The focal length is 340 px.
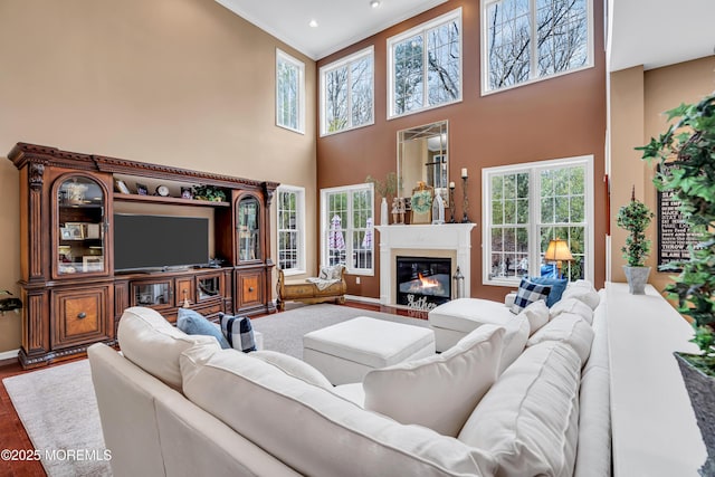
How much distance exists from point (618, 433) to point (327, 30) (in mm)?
7011

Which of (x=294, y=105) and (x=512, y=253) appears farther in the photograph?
(x=294, y=105)

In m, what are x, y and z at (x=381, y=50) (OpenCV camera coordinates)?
(0.44, -3.44, 6.16)

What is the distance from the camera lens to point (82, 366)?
3258 mm

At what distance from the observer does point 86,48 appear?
13.4ft

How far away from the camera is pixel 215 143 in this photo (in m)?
5.36

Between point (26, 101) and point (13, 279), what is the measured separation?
1930 mm

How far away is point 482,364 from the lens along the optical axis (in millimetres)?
1087

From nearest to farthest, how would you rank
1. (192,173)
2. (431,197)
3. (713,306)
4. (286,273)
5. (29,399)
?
1. (713,306)
2. (29,399)
3. (192,173)
4. (431,197)
5. (286,273)

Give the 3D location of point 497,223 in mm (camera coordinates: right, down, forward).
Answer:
(2103, -218, 5047)

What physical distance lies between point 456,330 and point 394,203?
120 inches

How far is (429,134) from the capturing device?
5648 mm

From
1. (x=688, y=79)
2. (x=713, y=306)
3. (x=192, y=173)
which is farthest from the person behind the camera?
(x=192, y=173)

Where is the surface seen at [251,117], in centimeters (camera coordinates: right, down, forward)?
(-185, -212, 591)

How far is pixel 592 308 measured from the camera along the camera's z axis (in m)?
2.37

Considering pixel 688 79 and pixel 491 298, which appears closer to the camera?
pixel 688 79

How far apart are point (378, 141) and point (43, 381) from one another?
18.0 ft

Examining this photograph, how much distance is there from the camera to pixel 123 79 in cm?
438

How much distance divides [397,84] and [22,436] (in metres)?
6.38

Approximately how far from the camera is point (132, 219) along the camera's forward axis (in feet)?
13.8

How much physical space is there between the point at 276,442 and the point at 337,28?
22.6ft

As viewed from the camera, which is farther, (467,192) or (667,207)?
(467,192)

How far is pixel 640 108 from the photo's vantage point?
128 inches
